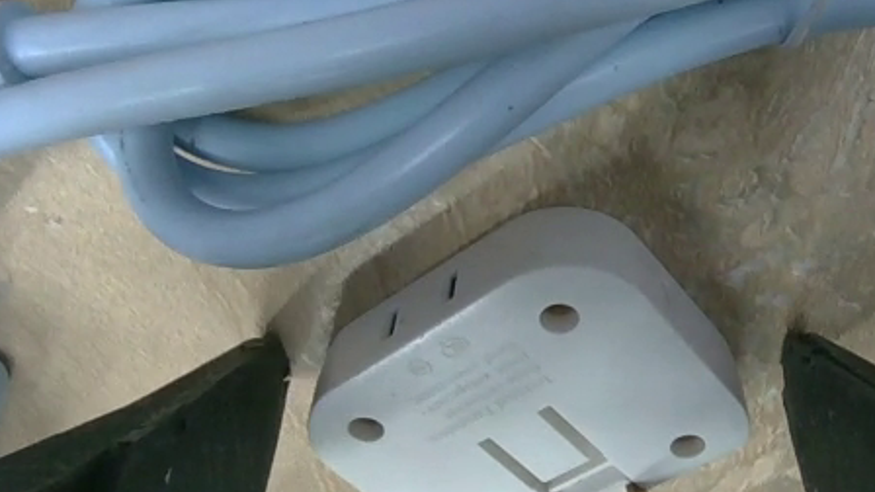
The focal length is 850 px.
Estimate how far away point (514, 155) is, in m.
0.129
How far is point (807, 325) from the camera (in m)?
0.148
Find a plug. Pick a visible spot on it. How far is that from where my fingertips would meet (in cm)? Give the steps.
Where the fingertips would meet: at (533, 375), depth: about 14.8 cm
Plug: at (532, 389), depth: about 13.2 cm
Forward = object depth - fingertip depth = 13.2 - 14.8 = -1.6 cm
Right of the fingertips: about 0.0 cm
Down from the fingertips: about -0.1 cm
Distance = sqrt(forward^2 + right^2 + down^2) = sqrt((-1.6)^2 + 0.0^2 + (-0.1)^2) = 1.6 cm
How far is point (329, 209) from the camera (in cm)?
9.6
